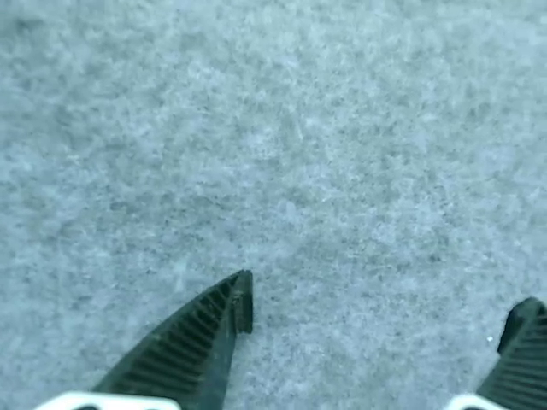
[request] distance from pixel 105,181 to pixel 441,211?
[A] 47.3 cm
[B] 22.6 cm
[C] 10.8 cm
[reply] C
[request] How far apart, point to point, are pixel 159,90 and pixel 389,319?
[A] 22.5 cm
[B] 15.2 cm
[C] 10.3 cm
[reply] C
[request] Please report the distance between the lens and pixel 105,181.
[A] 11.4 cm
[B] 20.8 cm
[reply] A
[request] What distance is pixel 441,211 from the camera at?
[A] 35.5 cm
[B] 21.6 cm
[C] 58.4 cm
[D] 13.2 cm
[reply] D
